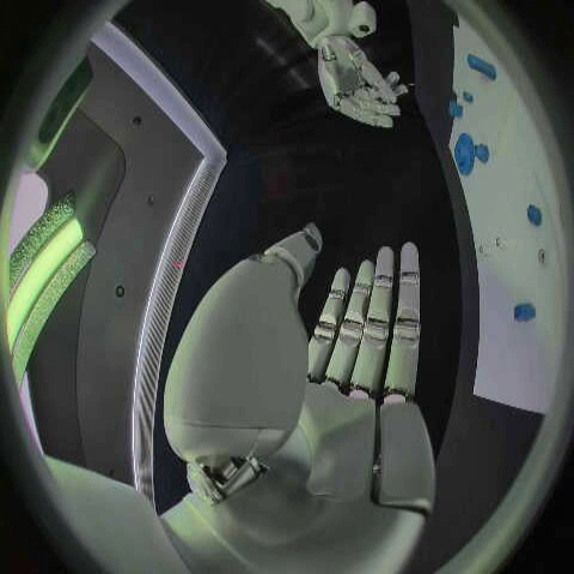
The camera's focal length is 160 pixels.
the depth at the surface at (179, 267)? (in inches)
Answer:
44.8 in
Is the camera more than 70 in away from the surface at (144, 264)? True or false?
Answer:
False
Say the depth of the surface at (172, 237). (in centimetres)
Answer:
108.5 cm
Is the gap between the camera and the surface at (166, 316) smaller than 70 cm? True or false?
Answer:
False
